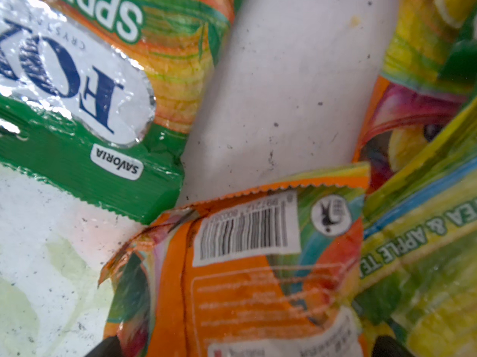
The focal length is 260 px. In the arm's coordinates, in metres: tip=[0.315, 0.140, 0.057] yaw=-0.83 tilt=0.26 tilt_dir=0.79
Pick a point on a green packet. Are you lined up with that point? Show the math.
Green packet: pixel (55, 63)
Spot straight below the gripper: (245, 285)
Offset right in the picture ≈ -0.068 m
Offset up in the picture ≈ 0.096 m
Picture right, in the arm's axes = (cos(yaw), sin(yaw)) = (cos(-0.83), sin(-0.83)) = (0.675, -0.738)
Picture up, in the arm's axes = (-sin(yaw), cos(yaw)) = (0.738, 0.675)
Move = offset right × picture right + offset up × picture up = -0.068 × (0.675, -0.738) + 0.096 × (0.738, 0.675) = (0.025, 0.115) m
Goal = tip + move = (0.315, 0.140) + (0.025, 0.115) = (0.340, 0.255) m
Length of the move = √(0.025² + 0.115²) = 0.118 m
Lined up (within 0.02 m)? 0.118 ≥ 0.02, so no
